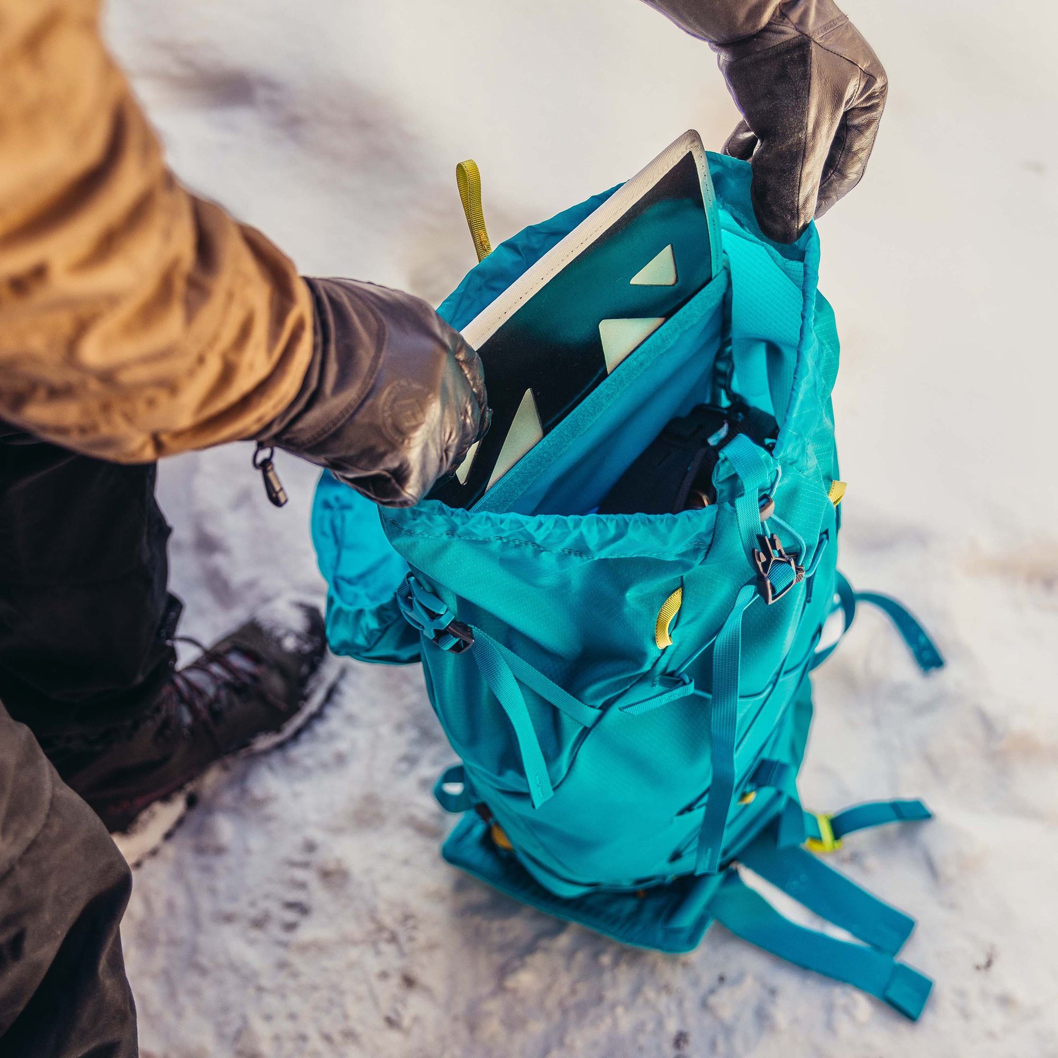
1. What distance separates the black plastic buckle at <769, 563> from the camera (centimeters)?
77.1
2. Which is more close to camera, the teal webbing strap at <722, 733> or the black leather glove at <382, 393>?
black leather glove
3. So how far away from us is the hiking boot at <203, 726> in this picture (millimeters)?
1108
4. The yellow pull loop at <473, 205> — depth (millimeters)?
828
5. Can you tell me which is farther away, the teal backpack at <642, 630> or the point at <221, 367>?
teal backpack at <642, 630>
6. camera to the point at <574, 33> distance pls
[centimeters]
127.2
